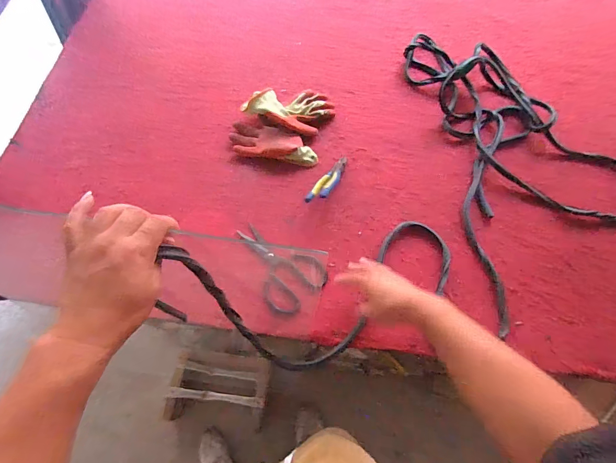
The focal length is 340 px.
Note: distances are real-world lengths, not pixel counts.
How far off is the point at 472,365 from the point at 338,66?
880 mm

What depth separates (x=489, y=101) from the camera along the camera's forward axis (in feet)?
3.08

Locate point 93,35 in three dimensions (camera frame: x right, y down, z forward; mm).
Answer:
(-628, -571, 1001)

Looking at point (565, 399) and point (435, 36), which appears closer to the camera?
point (565, 399)

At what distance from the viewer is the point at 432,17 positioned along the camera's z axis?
1088 millimetres

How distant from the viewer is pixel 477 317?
691 millimetres

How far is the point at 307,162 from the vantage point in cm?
85.0

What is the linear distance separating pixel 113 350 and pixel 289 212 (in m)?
0.51

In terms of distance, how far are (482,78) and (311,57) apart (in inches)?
19.17

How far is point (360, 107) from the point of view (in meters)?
0.93

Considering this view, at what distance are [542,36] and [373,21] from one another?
50.2 centimetres

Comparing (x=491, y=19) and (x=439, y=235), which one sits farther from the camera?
(x=491, y=19)

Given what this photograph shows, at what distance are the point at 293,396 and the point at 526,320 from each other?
97.0 centimetres

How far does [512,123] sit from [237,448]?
142.1 cm

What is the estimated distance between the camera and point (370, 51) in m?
1.03

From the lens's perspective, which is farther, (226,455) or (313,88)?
(226,455)

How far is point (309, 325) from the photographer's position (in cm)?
70.9

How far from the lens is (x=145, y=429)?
136.7 centimetres

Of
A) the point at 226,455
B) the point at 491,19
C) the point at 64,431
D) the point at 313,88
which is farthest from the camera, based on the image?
the point at 226,455

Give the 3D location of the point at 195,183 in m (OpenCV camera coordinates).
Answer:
(-0.271, -0.116, 0.827)

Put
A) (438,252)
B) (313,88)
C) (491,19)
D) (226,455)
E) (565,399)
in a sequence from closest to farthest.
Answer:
(565,399), (438,252), (313,88), (491,19), (226,455)

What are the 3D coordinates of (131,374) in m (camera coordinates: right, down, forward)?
(-0.709, 0.574, 1.374)

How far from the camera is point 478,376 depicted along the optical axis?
420mm
